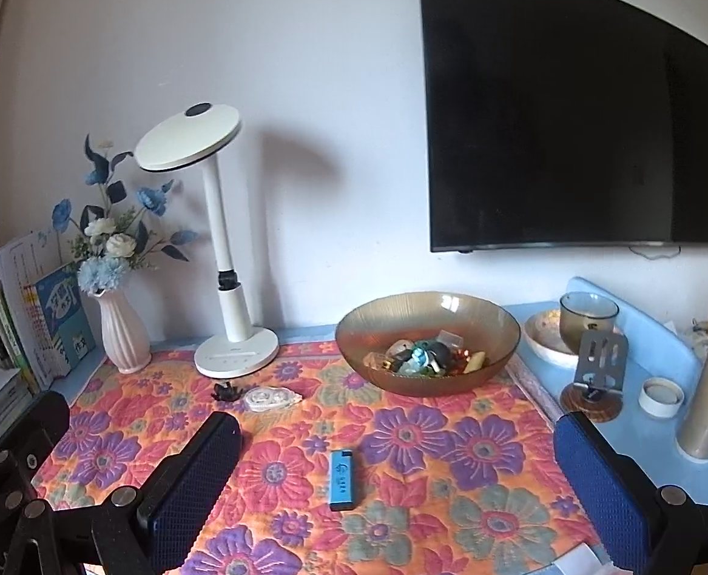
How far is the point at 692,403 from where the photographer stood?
0.946 feet

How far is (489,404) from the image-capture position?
45.3cm

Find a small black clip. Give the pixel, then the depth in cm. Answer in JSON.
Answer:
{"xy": [225, 392], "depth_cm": 51.4}

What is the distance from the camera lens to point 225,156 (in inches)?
25.29

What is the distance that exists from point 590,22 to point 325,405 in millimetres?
832

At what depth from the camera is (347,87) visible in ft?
1.99

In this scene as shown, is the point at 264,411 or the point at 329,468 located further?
the point at 264,411

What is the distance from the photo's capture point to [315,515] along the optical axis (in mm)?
320

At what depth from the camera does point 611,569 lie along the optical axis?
0.20 m

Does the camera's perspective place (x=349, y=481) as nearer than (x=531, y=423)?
Yes

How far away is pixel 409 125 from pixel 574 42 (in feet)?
1.20

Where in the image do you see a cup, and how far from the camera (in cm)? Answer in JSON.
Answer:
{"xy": [588, 318], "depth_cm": 48.7}

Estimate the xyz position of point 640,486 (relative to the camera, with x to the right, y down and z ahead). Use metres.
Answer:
(0.063, 0.044, 0.056)

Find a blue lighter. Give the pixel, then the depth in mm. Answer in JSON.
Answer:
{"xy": [344, 480], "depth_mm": 349}

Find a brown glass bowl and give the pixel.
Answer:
(366,330)

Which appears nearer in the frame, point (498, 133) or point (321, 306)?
point (498, 133)

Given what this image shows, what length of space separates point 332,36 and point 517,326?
1.934ft

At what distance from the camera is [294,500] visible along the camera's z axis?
0.34 m

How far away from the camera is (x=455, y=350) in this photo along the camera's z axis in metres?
0.54

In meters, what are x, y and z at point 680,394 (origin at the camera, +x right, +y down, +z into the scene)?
(0.451, 0.145, 0.357)

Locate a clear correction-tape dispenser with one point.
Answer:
(271, 398)

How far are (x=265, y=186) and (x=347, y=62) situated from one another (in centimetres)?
27.4
